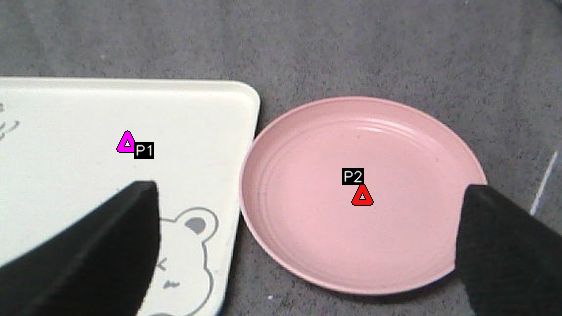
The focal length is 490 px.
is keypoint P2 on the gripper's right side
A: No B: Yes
B: Yes
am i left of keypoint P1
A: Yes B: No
B: No
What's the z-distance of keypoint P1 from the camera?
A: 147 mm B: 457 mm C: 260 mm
B: 457 mm
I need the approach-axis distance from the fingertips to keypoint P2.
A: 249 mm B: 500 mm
A: 249 mm
